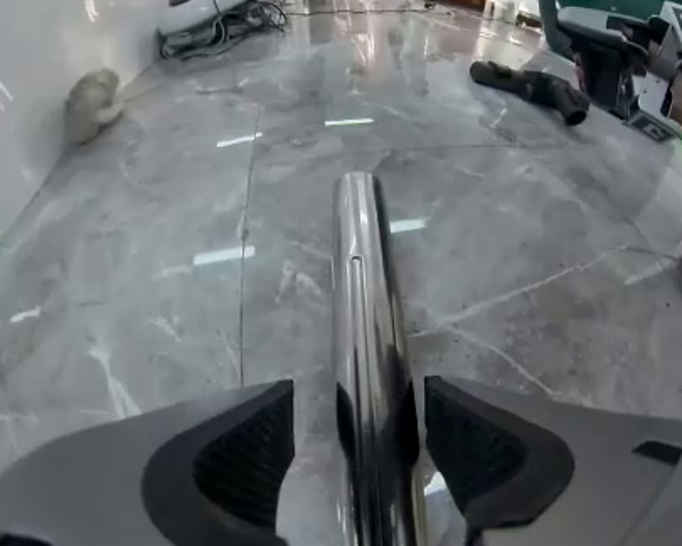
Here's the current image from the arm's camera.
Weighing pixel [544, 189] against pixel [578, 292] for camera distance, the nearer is pixel [578, 292].
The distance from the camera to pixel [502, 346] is 14.0 cm.
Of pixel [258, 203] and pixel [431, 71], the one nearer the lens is pixel [258, 203].
